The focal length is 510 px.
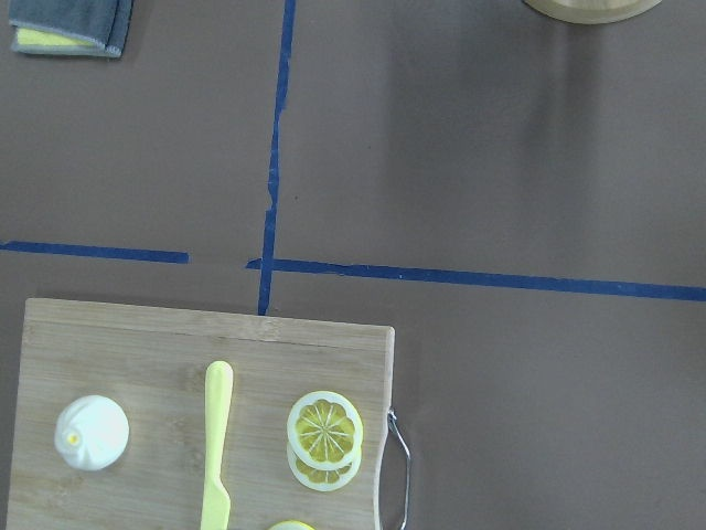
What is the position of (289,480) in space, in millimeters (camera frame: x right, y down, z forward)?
(-50, 169, 397)

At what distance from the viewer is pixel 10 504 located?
0.444 m

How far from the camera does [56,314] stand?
448 mm

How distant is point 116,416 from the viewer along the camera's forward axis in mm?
415

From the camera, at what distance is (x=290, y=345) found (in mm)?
405

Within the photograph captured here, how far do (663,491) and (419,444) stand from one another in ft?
0.573

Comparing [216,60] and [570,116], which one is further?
[216,60]

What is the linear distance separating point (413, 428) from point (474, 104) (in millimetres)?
259

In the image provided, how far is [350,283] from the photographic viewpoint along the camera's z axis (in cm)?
41.4

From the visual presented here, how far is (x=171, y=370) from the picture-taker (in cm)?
42.3

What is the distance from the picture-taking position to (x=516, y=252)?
39.0cm

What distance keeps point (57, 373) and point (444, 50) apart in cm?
42.6

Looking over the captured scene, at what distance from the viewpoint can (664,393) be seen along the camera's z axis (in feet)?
1.198

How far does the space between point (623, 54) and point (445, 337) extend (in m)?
0.252

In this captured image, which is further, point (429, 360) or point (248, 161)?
point (248, 161)

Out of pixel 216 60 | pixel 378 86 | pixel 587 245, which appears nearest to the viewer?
pixel 587 245

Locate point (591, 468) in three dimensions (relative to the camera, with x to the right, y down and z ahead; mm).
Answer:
(173, 150, 372)

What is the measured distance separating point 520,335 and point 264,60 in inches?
12.25

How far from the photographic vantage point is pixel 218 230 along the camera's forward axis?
44.0cm

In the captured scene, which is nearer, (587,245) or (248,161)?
(587,245)

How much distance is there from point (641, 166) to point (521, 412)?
0.203 meters

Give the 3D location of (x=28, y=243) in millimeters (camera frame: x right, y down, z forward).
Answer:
(-306, -19, 477)

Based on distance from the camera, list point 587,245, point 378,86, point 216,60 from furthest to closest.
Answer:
point 216,60
point 378,86
point 587,245
